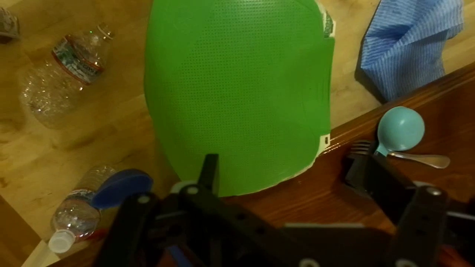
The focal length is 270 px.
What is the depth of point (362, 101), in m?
0.582
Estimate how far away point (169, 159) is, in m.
0.344
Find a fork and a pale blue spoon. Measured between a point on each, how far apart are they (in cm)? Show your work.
Fork: pixel (426, 159), depth ≈ 46.6 cm
Pale blue spoon: pixel (400, 127), depth ≈ 41.4 cm
Offset across the image ≈ 9.3 cm
Depth offset = 46.6 − 41.4 = 5.2 cm
Straight-line distance = √(offset across the image² + depth offset²) = √(9.3² + 5.2²) = 10.7 cm
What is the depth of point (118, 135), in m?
0.529
